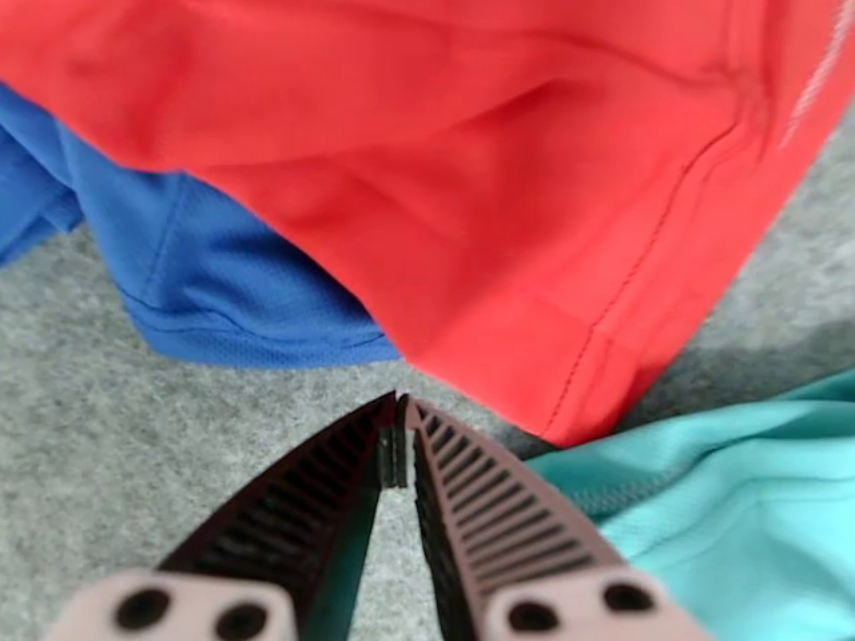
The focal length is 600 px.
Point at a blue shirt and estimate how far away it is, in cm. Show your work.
Location: (229, 295)
Opposite edges: (139, 330), (215, 191)
Size in pixels = sqrt((215 - 139)**2 + (330 - 191)**2) = 158 px
Actual size ~ 3.7 cm
Depth = focal length * actual size / size in pixels = 600 * 3.7 / 158 = 14.1 cm
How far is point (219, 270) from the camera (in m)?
0.136
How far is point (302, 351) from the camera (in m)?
0.147
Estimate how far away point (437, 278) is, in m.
0.140
